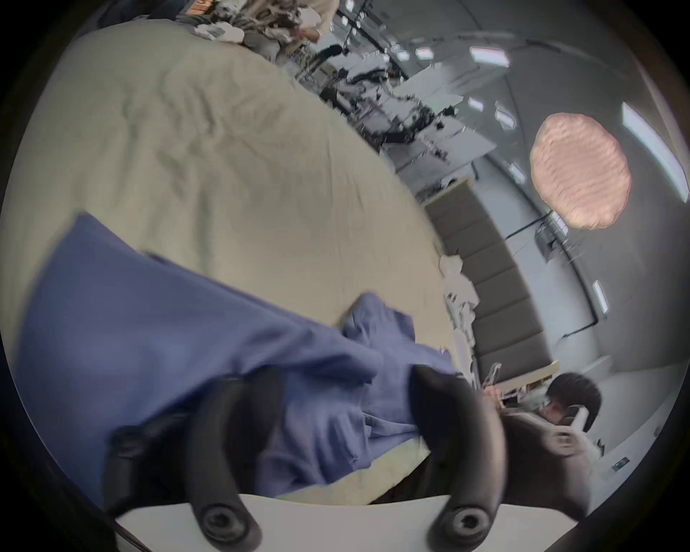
<question>What depth would a depth sensor at the camera report for the spot at column 444, row 231, in millimetres?</question>
<answer>That's 1076 mm.</answer>
<question>What's the distance from my viewpoint to the spot at column 423, row 205, in millimetres?</question>
<answer>Estimated at 1244 mm.</answer>
<question>depth from camera for the spot at column 435, row 401
(in millimetres)</question>
<answer>About 62 mm from the camera.</answer>
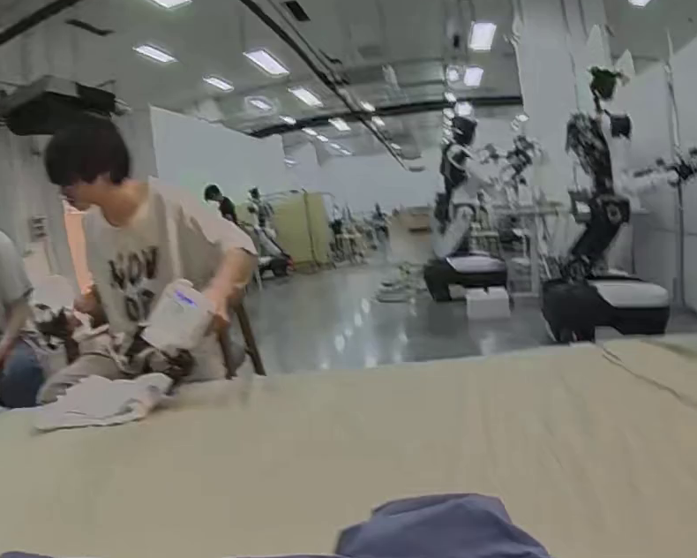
<question>What depth would a depth sensor at the camera report for the spot at column 693, row 348, in millimetres?</question>
<answer>That's 868 mm.</answer>
<question>What's the distance from my viewpoint to the spot at column 465, row 177, in millimetres?</question>
<answer>Estimated at 4289 mm.</answer>
<question>depth from camera for the spot at column 176, row 248
(in millimetres)</question>
<answer>About 1377 mm from the camera.</answer>
